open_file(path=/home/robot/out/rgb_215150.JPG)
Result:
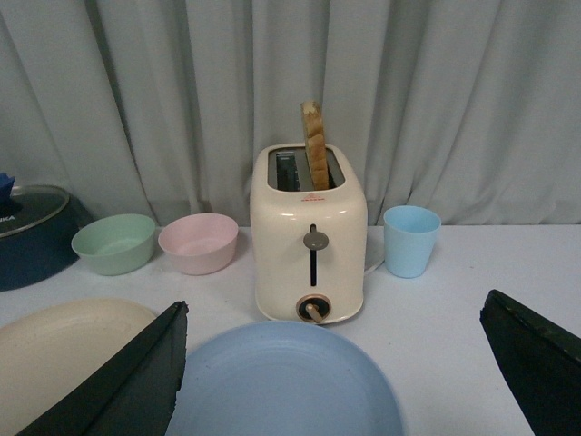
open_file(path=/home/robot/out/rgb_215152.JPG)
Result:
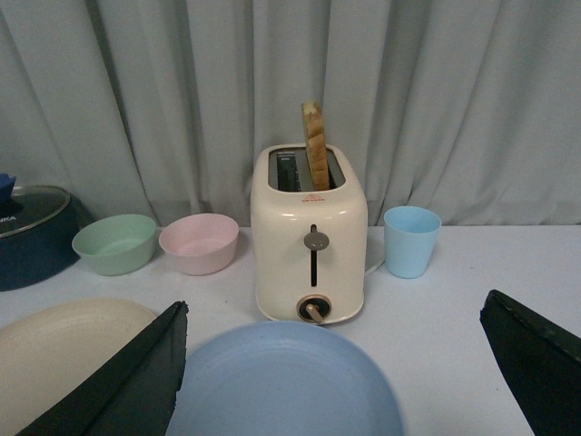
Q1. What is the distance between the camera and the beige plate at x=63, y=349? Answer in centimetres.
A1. 40.1

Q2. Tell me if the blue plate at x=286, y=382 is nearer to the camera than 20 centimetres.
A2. no

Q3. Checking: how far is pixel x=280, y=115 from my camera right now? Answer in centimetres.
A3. 52.0

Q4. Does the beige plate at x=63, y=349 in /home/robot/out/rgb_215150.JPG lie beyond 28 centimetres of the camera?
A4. yes

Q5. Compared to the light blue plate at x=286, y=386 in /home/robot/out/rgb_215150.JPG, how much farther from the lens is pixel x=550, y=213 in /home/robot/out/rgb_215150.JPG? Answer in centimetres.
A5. 25.9

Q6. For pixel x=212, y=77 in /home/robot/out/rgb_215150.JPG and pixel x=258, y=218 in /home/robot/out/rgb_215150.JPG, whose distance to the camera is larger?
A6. pixel x=212, y=77 in /home/robot/out/rgb_215150.JPG

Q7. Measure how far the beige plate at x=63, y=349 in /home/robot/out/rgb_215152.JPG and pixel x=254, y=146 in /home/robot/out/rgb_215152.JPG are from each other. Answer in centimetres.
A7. 35.8

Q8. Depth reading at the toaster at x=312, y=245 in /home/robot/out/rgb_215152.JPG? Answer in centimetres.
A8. 34.5

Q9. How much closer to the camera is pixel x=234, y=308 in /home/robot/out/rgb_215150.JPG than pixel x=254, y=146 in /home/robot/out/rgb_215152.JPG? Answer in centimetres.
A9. 8.6

